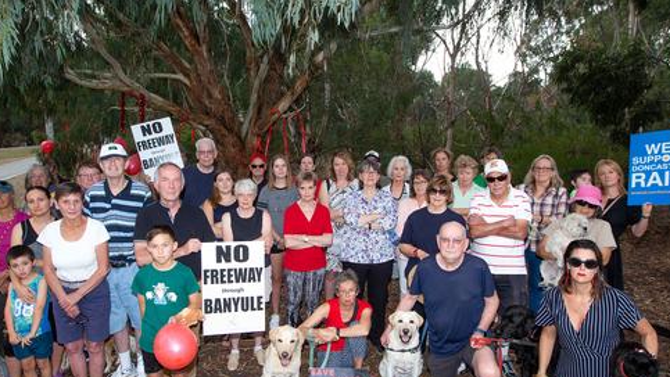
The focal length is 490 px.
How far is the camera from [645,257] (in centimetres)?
893

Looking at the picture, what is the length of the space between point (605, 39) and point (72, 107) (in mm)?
23419

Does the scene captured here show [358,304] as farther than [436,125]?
No

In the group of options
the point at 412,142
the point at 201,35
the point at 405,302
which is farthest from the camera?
the point at 412,142

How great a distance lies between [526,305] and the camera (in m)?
4.14

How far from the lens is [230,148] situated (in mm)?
9026

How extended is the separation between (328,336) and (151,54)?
28.4ft

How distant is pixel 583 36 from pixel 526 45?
270cm

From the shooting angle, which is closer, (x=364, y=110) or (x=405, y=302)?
(x=405, y=302)

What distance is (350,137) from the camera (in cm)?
1402

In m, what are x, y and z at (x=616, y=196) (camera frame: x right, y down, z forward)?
(2.61, 0.07, 4.64)

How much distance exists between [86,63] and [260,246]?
7.63 m

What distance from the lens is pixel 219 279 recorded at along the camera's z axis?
4058 mm

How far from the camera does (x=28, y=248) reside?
360 cm

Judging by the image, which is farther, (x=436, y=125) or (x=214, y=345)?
(x=436, y=125)

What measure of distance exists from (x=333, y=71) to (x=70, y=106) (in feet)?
22.9

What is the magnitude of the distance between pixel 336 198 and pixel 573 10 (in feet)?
60.1

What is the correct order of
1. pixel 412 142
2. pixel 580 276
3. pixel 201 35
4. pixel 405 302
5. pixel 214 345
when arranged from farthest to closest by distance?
1. pixel 412 142
2. pixel 201 35
3. pixel 214 345
4. pixel 405 302
5. pixel 580 276

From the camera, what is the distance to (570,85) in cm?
1084

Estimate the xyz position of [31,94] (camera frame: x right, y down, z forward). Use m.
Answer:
(-6.17, -1.90, 9.77)

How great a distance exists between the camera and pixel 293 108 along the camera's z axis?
1152cm

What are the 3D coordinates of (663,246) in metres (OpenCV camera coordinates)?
(6.33, 1.11, 9.67)

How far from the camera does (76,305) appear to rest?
11.6 ft
